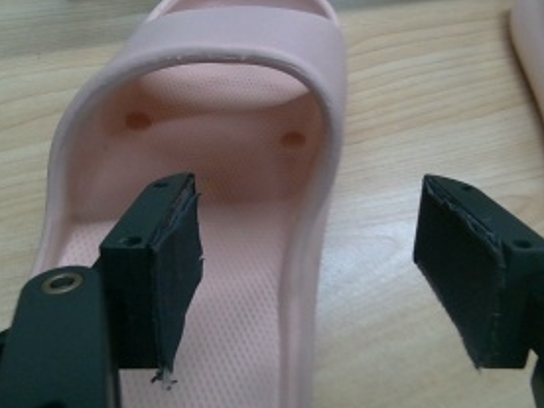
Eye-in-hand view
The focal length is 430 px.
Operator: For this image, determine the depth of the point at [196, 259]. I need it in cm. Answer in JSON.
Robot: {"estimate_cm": 10.3}
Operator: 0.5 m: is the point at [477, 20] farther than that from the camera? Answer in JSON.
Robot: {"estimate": false}
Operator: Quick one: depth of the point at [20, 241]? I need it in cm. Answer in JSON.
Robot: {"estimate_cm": 16.6}
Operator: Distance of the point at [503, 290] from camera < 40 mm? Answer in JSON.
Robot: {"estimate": false}
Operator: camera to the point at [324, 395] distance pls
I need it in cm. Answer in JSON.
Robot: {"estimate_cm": 15.0}
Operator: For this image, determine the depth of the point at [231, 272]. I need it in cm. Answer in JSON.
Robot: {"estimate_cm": 17.0}
